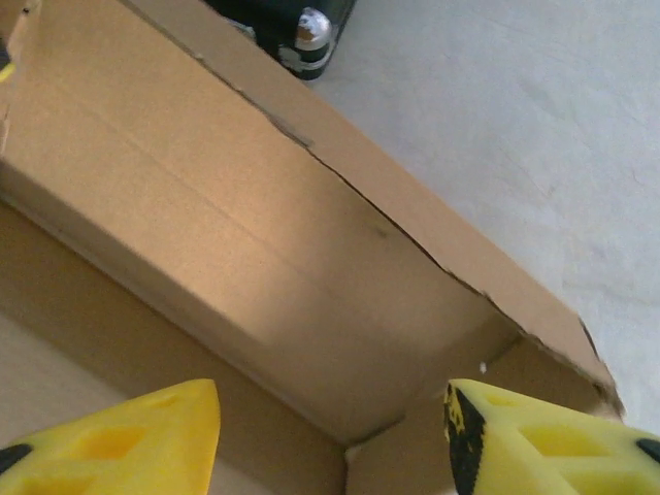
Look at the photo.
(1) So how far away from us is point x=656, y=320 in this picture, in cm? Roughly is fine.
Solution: Along the camera's viewing axis, point x=656, y=320 is 28 cm out.
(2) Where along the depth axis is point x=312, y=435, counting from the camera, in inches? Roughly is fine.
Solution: The camera sees point x=312, y=435 at a depth of 10 in.
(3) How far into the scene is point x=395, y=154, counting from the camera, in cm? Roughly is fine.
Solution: From where the picture was taken, point x=395, y=154 is about 28 cm away.
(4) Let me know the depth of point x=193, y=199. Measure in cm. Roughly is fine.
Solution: Point x=193, y=199 lies at roughly 20 cm from the camera.
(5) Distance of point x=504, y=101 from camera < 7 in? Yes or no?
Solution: No
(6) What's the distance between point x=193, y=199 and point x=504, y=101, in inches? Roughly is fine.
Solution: The vector from point x=193, y=199 to point x=504, y=101 has a length of 9 in.
